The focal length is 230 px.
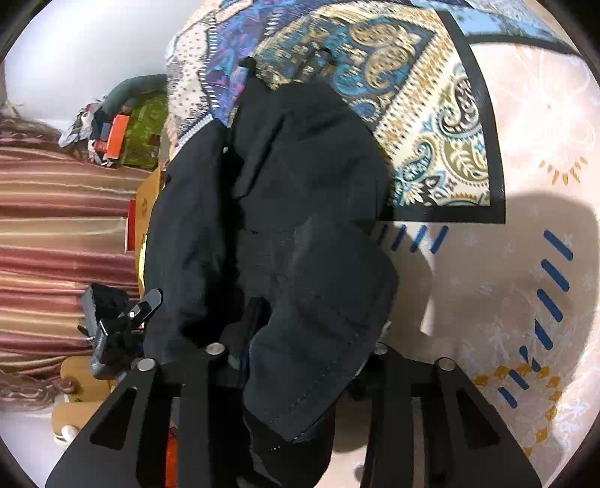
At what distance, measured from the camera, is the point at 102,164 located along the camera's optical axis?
1.189 metres

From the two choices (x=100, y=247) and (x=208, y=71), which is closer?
(x=208, y=71)

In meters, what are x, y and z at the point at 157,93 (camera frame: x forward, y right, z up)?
(1.108, -0.920, 1.059)

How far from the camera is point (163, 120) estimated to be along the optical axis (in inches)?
46.22

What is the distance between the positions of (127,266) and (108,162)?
2.537 feet

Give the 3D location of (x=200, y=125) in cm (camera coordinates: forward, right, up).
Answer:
(36.0, -16.9, 22.8)

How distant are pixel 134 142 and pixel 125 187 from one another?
432mm

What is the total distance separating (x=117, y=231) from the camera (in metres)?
1.339

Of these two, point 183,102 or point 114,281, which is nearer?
point 183,102

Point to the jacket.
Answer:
[284,233]

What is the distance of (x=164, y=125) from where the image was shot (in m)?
0.860

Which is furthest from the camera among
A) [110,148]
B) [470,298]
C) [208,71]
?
[110,148]

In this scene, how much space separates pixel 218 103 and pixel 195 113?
0.073 meters

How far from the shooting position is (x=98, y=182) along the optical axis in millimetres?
1218

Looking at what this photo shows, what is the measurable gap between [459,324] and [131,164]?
1883 mm

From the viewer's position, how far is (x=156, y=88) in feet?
3.453

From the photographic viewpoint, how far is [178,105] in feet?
1.174

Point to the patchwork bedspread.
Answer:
[431, 124]

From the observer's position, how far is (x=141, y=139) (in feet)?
3.566
